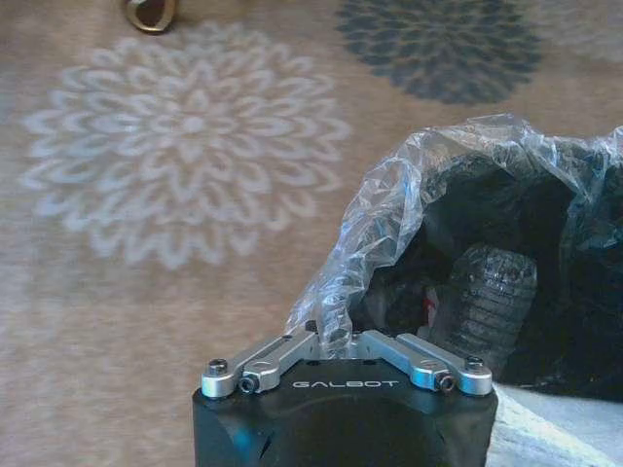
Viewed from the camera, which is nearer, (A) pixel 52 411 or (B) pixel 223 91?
(A) pixel 52 411

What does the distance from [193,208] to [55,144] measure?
21.9 cm

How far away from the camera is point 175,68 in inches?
23.69

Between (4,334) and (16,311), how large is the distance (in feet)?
0.082

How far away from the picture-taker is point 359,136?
0.574 metres

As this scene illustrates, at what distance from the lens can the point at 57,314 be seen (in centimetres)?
42.9

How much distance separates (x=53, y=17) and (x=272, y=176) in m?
0.472

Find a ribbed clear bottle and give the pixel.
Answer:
(492, 298)

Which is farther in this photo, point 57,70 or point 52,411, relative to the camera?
point 57,70

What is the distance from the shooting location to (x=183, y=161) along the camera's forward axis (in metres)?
0.529

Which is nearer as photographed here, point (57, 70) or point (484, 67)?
point (57, 70)

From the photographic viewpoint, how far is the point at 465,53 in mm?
674

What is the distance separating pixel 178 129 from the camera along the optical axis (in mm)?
552

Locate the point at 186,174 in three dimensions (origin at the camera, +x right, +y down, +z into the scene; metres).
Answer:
(-0.172, -0.087, 0.521)

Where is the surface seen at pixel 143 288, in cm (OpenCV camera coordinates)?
(-19.9, 5.8, 44.9)

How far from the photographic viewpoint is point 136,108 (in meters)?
0.561

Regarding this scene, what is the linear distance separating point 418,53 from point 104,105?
0.517 meters

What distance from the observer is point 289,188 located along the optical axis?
0.525 m
